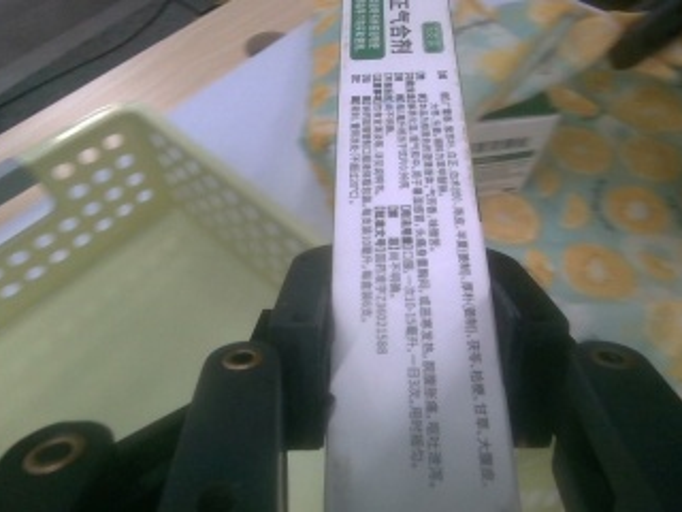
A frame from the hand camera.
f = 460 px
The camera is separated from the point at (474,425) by 6 cm.
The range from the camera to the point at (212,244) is 30 cm.
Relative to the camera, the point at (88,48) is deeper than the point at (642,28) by 117 cm.
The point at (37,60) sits 138 cm from the camera.
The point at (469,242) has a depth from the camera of 8 cm.
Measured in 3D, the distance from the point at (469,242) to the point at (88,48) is 167 cm.
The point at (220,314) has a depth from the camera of 28 cm.
